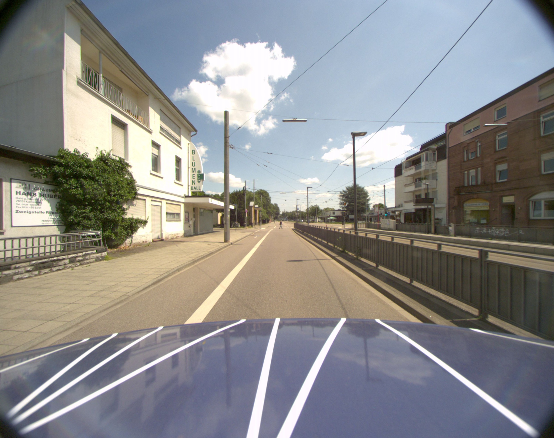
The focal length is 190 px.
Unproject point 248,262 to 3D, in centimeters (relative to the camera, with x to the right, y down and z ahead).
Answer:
(-120, 167, 781)

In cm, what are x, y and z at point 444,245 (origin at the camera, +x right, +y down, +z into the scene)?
(1165, 168, 1362)

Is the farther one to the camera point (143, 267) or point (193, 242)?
point (193, 242)

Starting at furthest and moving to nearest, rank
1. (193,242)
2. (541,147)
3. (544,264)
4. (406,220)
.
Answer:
(406,220) > (541,147) > (193,242) > (544,264)

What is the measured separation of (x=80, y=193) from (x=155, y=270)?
15.2 ft

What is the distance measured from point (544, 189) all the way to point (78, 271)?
32.2 meters

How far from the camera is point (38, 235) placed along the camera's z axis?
21.8ft

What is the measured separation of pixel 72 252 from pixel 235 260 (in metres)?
5.29

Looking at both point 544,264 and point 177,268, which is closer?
point 177,268

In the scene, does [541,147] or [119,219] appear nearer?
[119,219]

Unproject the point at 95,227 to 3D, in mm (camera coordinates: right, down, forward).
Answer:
(-7789, 251, 8300)

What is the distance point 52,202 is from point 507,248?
2029cm

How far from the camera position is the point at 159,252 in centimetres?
984

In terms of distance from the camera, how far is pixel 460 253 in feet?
33.7

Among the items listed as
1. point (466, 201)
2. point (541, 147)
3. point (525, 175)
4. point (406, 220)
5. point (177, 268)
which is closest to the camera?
point (177, 268)

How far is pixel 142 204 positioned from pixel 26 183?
18.0 ft

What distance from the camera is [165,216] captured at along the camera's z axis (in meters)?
14.1

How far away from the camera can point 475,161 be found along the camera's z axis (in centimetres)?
2345

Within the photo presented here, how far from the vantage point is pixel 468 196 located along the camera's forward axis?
23172mm

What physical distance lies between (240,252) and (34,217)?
7.47 m

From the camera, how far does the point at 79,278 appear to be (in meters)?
5.46

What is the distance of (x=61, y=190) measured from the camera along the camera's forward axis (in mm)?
7007

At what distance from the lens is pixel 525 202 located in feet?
61.4
